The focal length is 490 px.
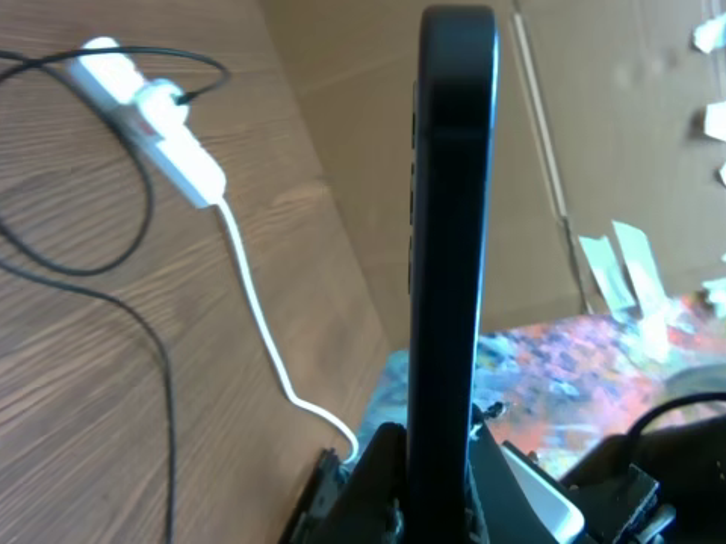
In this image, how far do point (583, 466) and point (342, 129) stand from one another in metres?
0.840

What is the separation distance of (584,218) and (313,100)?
582 millimetres

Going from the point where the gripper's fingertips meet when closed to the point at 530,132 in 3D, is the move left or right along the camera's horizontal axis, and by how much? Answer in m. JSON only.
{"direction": "right", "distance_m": 0.306}

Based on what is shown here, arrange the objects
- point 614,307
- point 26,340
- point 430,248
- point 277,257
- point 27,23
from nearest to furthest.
point 430,248 → point 26,340 → point 27,23 → point 277,257 → point 614,307

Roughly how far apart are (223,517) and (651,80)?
36.75 inches

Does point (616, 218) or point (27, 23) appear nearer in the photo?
point (27, 23)

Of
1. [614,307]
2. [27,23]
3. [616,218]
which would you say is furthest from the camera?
[614,307]

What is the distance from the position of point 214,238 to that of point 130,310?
0.558ft

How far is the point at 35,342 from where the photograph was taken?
420 millimetres

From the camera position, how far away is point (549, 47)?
841mm

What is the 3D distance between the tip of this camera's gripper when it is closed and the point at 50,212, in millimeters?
469

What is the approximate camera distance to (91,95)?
1.721 ft

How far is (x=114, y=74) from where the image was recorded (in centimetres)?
52.9

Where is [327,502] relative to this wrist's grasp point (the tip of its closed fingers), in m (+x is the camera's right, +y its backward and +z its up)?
(-0.057, -0.599, -0.289)

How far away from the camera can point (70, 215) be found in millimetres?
477

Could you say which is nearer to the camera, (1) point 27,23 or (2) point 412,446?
(2) point 412,446

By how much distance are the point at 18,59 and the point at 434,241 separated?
1.798ft

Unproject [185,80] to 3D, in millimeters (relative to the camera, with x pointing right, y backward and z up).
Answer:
(-235, -679, 255)

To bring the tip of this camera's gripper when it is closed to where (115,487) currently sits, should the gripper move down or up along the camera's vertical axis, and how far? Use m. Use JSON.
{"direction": "down", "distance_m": 0.156}

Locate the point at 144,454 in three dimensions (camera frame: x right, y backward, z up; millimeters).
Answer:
(-205, -485, -173)

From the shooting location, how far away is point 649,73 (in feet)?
2.663

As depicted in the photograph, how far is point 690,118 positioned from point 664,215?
7.02 inches

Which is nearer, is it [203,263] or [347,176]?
[203,263]

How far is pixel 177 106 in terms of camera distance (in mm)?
556

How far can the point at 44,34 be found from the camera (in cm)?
49.8

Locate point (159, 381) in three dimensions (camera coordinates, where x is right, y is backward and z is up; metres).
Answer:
(-0.205, -0.521, -0.112)

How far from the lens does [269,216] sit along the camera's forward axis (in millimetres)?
792
